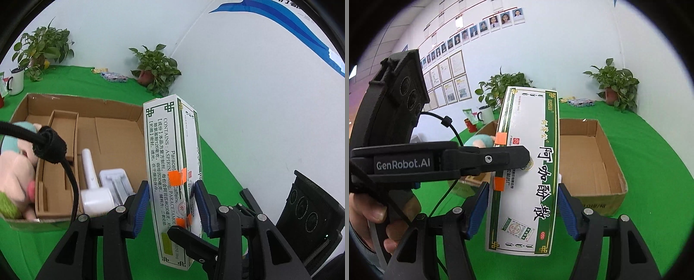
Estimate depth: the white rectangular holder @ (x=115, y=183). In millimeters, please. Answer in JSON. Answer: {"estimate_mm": 259}
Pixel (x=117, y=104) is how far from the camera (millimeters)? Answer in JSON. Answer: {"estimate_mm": 418}
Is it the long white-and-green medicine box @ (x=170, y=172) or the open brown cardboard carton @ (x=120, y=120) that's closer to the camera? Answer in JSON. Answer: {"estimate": "long white-and-green medicine box"}
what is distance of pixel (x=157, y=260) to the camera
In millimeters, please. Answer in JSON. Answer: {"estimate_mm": 200}
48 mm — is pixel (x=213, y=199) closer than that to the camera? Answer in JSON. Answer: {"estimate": false}
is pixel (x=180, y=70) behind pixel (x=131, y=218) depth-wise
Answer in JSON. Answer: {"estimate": true}
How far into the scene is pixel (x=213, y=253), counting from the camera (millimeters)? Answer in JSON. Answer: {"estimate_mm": 78}
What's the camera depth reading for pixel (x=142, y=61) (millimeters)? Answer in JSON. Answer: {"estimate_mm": 847}
